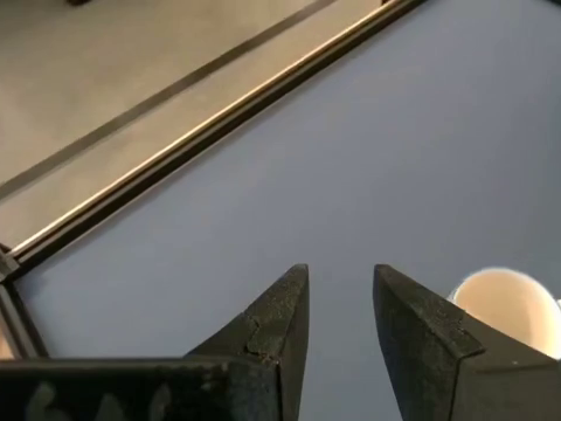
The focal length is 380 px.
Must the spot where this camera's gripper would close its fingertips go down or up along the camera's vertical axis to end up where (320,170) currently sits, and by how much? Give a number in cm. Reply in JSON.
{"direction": "up", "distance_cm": 7.1}

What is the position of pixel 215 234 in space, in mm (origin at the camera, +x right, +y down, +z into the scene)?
(-76, 29, 456)

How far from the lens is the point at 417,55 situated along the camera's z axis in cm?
55.5

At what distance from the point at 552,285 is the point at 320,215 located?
10.12 inches

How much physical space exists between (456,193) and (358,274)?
15.7 cm

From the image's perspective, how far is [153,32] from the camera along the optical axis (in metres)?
2.19

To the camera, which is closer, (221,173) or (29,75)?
(221,173)

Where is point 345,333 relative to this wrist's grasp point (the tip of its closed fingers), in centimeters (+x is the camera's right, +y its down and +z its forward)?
(4.9, 10.5, 27.2)

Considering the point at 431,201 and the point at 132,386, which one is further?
the point at 431,201

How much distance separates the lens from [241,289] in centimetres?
41.9

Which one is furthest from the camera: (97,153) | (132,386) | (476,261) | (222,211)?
(97,153)

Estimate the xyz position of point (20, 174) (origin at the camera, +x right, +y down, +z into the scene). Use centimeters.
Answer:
(-118.1, -16.2, 180.2)

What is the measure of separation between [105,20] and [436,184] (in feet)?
8.07

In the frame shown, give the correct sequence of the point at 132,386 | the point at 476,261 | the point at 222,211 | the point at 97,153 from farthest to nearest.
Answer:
the point at 97,153
the point at 222,211
the point at 476,261
the point at 132,386

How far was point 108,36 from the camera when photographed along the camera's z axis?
87.21 inches

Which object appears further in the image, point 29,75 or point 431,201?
point 29,75

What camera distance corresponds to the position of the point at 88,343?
414 mm

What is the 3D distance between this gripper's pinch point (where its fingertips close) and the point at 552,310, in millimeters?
250

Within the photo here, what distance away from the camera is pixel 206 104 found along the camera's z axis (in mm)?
1865

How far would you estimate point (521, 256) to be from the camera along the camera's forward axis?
1.279 ft

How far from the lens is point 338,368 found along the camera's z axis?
0.37m

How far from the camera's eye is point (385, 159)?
474 millimetres

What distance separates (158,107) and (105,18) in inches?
33.74

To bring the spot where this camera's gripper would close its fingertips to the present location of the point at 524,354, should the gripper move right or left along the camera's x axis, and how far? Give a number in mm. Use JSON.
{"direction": "right", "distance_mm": 20}

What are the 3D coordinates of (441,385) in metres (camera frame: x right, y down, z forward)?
(0.027, 0.029, 0.061)

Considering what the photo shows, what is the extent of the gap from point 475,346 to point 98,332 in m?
0.44

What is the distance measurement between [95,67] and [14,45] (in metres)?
0.59
